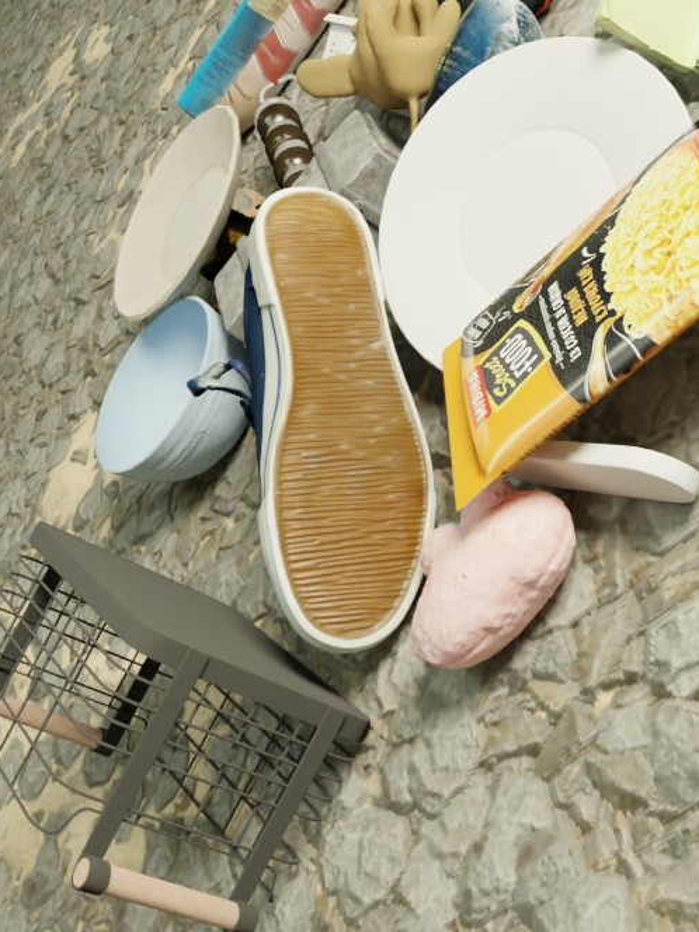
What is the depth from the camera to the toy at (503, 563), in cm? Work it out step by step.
Edge pixels: (555, 495), (418, 657)
Physical size parallel to the image plane ≈ 11.1 cm
Apparent size = √((555 - 418)² + (657 - 495)²) = 212 px
Focal length ≈ 1290 px
Depth = focal length × physical size / apparent size = 1290 × 11.1 / 212 = 67.5 cm
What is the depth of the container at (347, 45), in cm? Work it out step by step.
Edge pixels: (324, 22), (420, 104)
Physical size parallel to the image plane ≈ 9.7 cm
Apparent size = √((420 - 324)² + (104 - 22)²) = 126 px
Depth = focal length × physical size / apparent size = 1290 × 9.7 / 126 = 99.3 cm
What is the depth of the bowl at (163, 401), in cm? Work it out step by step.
Edge pixels: (176, 301), (176, 482)
Physical size parallel to the image plane ≈ 14.0 cm
Apparent size = 482 - 301 = 181 px
Depth = focal length × physical size / apparent size = 1290 × 14.0 / 181 = 99.8 cm
